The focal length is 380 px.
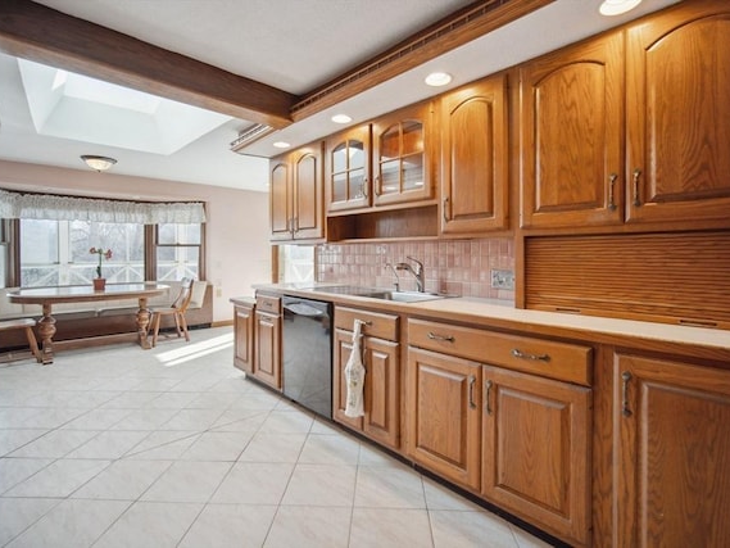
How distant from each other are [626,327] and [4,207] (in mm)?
6484

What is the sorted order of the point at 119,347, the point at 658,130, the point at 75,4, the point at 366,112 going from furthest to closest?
the point at 119,347 > the point at 366,112 > the point at 75,4 > the point at 658,130

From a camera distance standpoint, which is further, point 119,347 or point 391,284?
point 119,347

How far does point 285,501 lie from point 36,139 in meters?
4.08

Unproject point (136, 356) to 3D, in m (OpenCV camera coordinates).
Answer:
(-2.68, 0.97, 4.54)

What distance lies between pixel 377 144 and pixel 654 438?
2.19 metres

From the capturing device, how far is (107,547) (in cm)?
155

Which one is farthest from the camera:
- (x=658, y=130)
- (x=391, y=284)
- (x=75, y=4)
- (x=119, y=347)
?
(x=119, y=347)

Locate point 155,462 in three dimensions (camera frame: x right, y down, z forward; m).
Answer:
(-1.19, 1.08, 2.20)

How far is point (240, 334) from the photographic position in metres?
3.62

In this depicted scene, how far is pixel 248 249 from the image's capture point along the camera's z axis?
6.58 meters

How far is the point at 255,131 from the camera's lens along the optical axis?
315 cm

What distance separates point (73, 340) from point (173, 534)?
4.45 metres

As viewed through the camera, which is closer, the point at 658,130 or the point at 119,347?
the point at 658,130

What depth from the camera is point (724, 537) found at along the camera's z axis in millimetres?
1102

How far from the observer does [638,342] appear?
1.24 meters

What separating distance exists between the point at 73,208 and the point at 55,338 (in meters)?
1.77

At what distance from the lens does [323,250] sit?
147 inches

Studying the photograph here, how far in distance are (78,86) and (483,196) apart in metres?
3.79

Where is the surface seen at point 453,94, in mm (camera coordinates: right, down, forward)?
(505, -1019, 2128)

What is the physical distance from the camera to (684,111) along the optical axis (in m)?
1.37

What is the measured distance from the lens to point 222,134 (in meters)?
3.61

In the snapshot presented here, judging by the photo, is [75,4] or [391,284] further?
[391,284]
